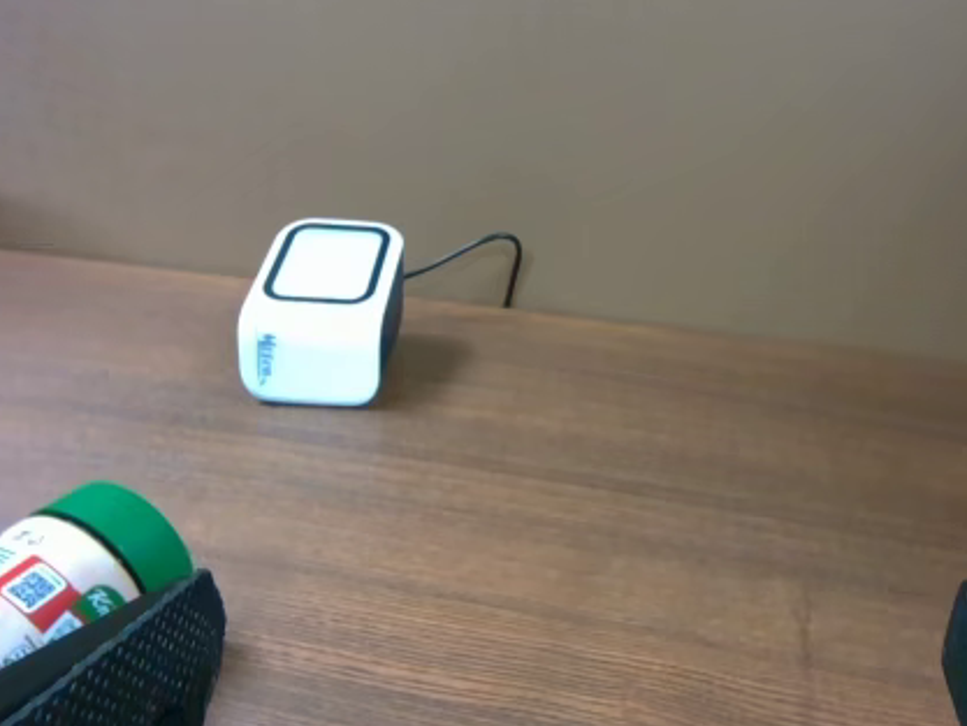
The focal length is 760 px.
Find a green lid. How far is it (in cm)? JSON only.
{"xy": [105, 506], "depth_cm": 28.6}
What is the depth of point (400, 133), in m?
0.59
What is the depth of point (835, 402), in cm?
54.1
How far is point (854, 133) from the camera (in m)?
0.55
